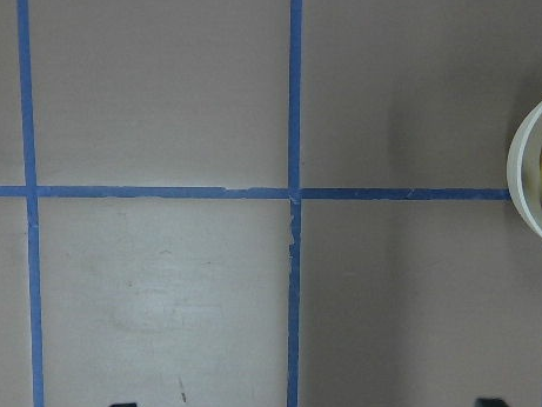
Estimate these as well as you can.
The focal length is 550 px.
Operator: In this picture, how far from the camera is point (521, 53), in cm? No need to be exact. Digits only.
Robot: 47
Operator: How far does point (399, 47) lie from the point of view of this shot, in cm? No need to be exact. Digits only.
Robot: 47
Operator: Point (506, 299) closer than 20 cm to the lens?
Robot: Nope
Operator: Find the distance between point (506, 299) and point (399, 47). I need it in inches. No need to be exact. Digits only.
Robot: 10
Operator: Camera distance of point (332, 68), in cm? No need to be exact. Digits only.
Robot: 47
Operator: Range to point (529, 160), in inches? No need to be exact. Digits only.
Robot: 19
